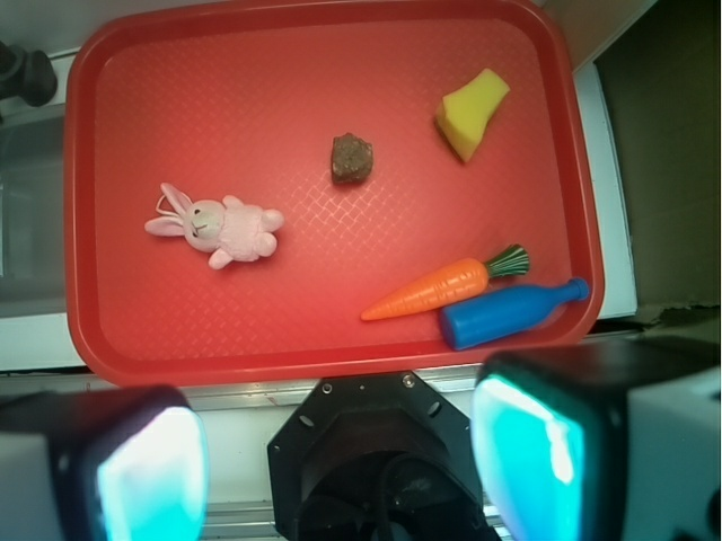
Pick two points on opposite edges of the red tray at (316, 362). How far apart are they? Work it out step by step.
Real span ≈ 41.2 cm
Edges: (65, 203), (587, 166)
Span in the image = √((587 - 65)² + (203 - 166)²) = 523 px
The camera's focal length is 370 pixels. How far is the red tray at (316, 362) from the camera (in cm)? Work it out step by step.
Depth = focal length · real span / span in the image = 370 · 41.2 / 523 = 29.1 cm
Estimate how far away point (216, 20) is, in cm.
29.4
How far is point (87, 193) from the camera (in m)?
0.288
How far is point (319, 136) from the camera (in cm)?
29.7
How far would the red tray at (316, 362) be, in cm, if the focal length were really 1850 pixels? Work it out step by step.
Depth = focal length · real span / span in the image = 1850 · 41.2 / 523 = 145.7 cm
